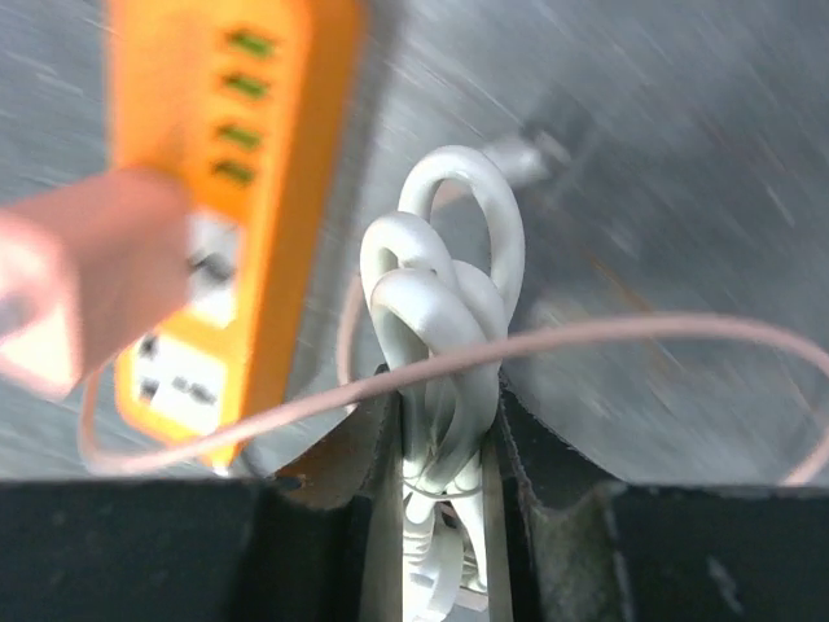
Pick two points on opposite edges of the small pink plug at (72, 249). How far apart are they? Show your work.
True span ≈ 4.3 cm
Edge pixels: (56, 189), (104, 362)
Span in the image = sqrt((104 - 56)^2 + (362 - 189)^2) = 180 px
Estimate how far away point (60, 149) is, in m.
0.192
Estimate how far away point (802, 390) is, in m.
0.160
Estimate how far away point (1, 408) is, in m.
0.279
